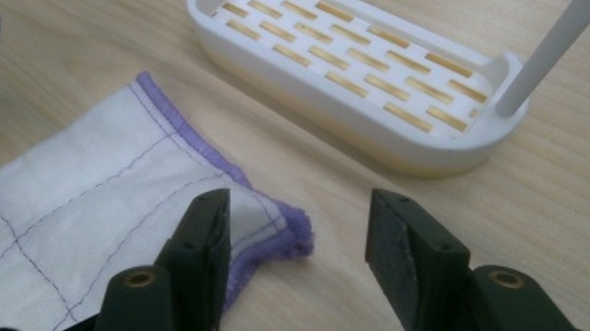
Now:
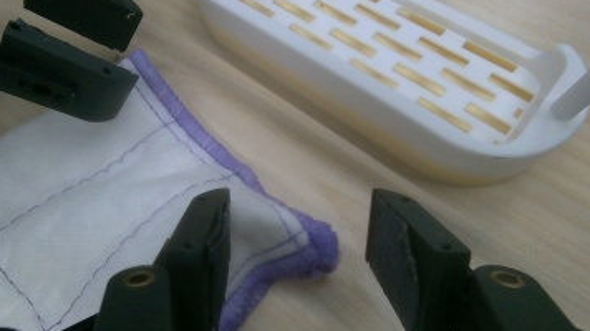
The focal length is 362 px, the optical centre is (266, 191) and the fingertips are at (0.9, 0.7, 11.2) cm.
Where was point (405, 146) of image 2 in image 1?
[374, 145]
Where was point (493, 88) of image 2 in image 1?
[451, 92]
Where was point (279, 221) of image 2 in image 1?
[261, 208]
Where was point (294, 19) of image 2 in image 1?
[278, 39]
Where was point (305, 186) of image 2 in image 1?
[289, 182]
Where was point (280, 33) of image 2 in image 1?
[265, 54]
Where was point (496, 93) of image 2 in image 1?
[454, 96]
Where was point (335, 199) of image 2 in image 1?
[316, 193]
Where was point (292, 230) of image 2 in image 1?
[272, 216]
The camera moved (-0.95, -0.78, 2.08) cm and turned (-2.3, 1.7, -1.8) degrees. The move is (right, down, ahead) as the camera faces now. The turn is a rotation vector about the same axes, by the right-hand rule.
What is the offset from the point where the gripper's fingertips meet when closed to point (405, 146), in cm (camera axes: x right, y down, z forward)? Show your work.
Same point in image 1: (374, 145)
Lens distortion: small
With the camera's turn undone = (374, 145) rotated by (2.3, -1.7, 1.8) degrees = (365, 134)
Parallax in x = 365 - 405 = -40 px
Pixels from centre = 365 - 266 = 99 px
Depth = (focal length * move right - pixels from centre * move ahead) / parallax = (362 * (-0.95) - 99 * 2.08) / (-40) = (-343.9 - 205.92) / (-40) = -549.82 / (-40) = 13.7 cm
Right of the camera = (x - centre x) * depth / focal length = (405 - 266) * 13.7 / 362 = 5.3 cm
Down from the camera = (y - centre y) * depth / focal length = (146 - 191) * 13.7 / 362 = -1.7 cm
Offset = (right, down, depth) - fingertips = (5.3, -1.7, 13.7) - (0.9, 0.7, 11.2) = (4.4, -2.4, 2.5) cm
Between the fingers? no
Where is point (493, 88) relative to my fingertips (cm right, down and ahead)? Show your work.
Same point in image 1: (451, 92)
Lens distortion: small
With the camera's turn undone = (451, 92) rotated by (2.3, -1.7, 1.8) degrees = (443, 83)
Parallax in x = 443 - 493 = -50 px
Pixels from centre = 443 - 266 = 177 px
Depth = (focal length * move right - pixels from centre * move ahead) / parallax = (362 * (-0.95) - 177 * 2.08) / (-50) = (-343.9 - 368.16) / (-50) = -712.06 / (-50) = 14.2 cm
Right of the camera = (x - centre x) * depth / focal length = (493 - 266) * 14.2 / 362 = 8.9 cm
Down from the camera = (y - centre y) * depth / focal length = (88 - 191) * 14.2 / 362 = -4.0 cm
Offset = (right, down, depth) - fingertips = (8.9, -4.0, 14.2) - (0.9, 0.7, 11.2) = (8.0, -4.7, 3.0) cm
Between the fingers? no
